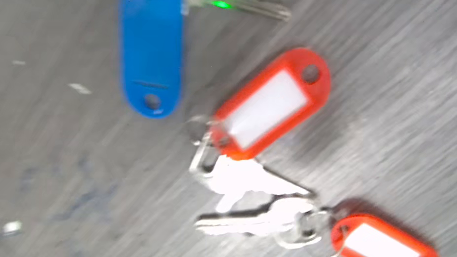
Suppose the blue tag at 151,14 leans over sideways onto the red-tagged key at 286,92. Which side of the blue tag at 151,14 should be propped, right or left, camera's view? Answer: right
With y growing downward, would a filter keeping objects whose y is smaller than the y of the blue tag at 151,14 keep the red-tagged key at 286,92? Answer: no
Suppose the red-tagged key at 286,92 leans over sideways onto the blue tag at 151,14. Which side of the red-tagged key at 286,92 should be propped, left or right, camera's view? Answer: left
